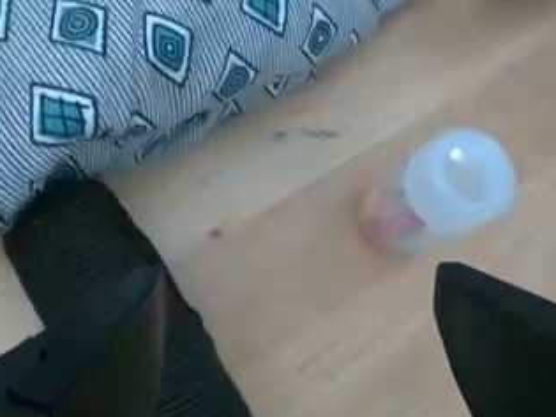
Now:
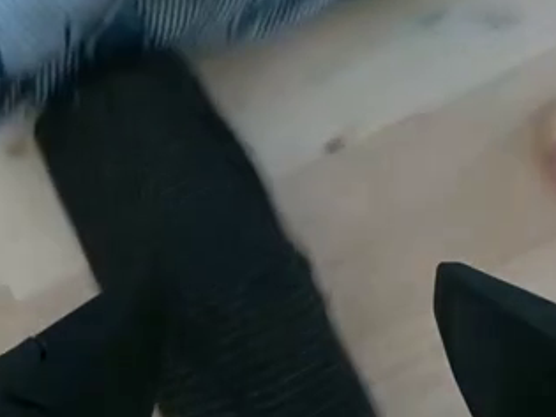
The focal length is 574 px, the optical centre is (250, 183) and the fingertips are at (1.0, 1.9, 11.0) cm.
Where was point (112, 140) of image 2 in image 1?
[62, 248]
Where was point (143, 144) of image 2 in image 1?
[83, 248]
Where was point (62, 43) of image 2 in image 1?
[28, 188]
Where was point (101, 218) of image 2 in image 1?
[58, 299]
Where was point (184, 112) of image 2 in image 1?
[108, 224]
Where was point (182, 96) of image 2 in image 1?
[107, 210]
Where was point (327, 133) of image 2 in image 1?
[209, 224]
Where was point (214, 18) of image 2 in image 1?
[126, 153]
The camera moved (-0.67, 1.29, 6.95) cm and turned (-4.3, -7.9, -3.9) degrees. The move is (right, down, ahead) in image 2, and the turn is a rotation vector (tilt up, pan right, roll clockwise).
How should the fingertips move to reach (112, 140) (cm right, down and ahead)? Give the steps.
In image 1: (62, 248)
Lens distortion: small
With the camera's turn undone = (62, 248) rotated by (4.3, 7.9, 3.9) degrees = (145, 193)
Shift in y = 193 − 140 = 53 px
Pixels from centre = 193 − 183 = 10 px
Depth = (focal length × move down − pixels from centre × move ahead) ÷ shift = (574 × 1.29 − 10 × 6.95) ÷ 53 = (740.46 − 69.5) ÷ 53 = 670.96 ÷ 53 = 12.7 cm
Right of the camera = (x − centre x) × depth ÷ focal length = (112 − 250) × 12.7 ÷ 574 = -3.1 cm
Down from the camera = (y − centre y) × depth ÷ focal length = (140 − 183) × 12.7 ÷ 574 = -1.0 cm
From the fingertips = (right, down, depth) − fingertips = (-3.1, -1.0, 12.7) − (1.0, 1.9, 11.0) = (-4.1, -2.9, 1.7) cm
Between the fingers? no
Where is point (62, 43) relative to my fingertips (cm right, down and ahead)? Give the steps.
In image 1: (28, 188)
Lens distortion: small
With the camera's turn undone = (28, 188) rotated by (4.3, 7.9, 3.9) degrees = (116, 134)
Shift in y = 134 − 43 = 91 px
Pixels from centre = 134 − 183 = -49 px
Depth = (focal length × move down − pixels from centre × move ahead) ÷ shift = (574 × 1.29 − (-49) × 6.95) ÷ 91 = (740.46 − (-340.55)) ÷ 91 = 1081.01 ÷ 91 = 11.9 cm
Right of the camera = (x − centre x) × depth ÷ focal length = (62 − 250) × 11.9 ÷ 574 = -3.9 cm
Down from the camera = (y − centre y) × depth ÷ focal length = (43 − 183) × 11.9 ÷ 574 = -2.9 cm
From the fingertips = (right, down, depth) − fingertips = (-3.9, -2.9, 11.9) − (1.0, 1.9, 11.0) = (-4.9, -4.8, 0.9) cm
Between the fingers? no
